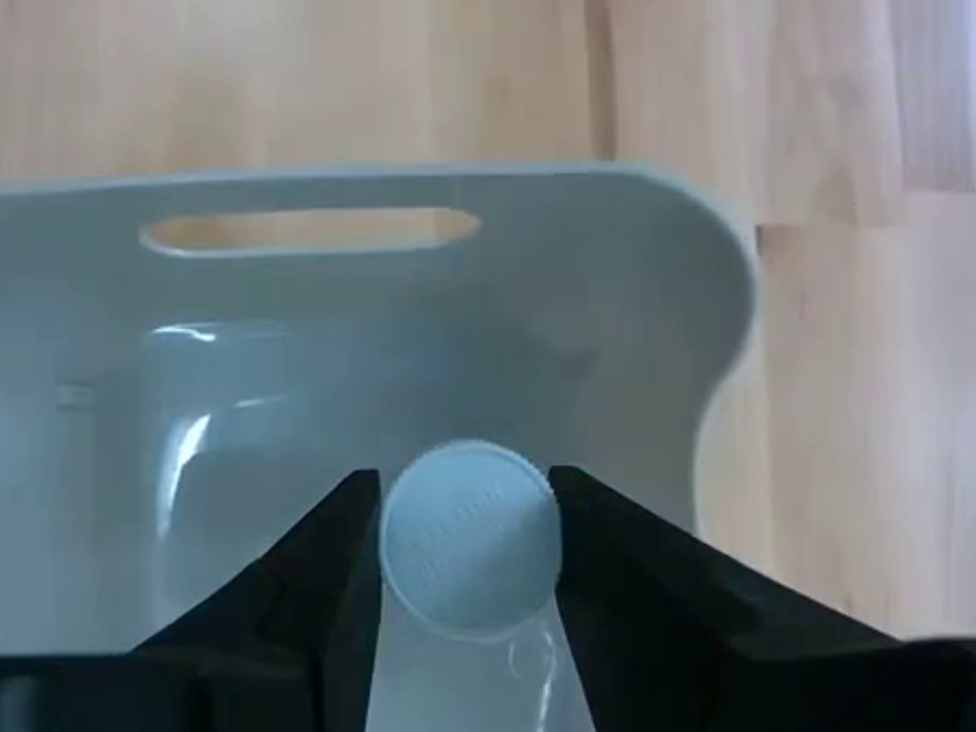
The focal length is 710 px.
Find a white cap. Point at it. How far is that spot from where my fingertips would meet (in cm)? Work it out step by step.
Where the fingertips would meet: at (480, 506), depth ≈ 10.9 cm
White cap: at (470, 512), depth ≈ 8.6 cm
Ahead = object depth - fingertip depth = 8.6 - 10.9 = -2.3 cm
Right of the fingertips ≈ -0.3 cm
Down from the fingertips ≈ -0.3 cm
Total distance = √(ahead² + right² + down²) = √((-2.3)² + (-0.3)² + (-0.3)²) = 2.3 cm
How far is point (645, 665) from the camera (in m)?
0.07
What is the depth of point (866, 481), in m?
0.18
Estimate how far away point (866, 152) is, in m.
0.18
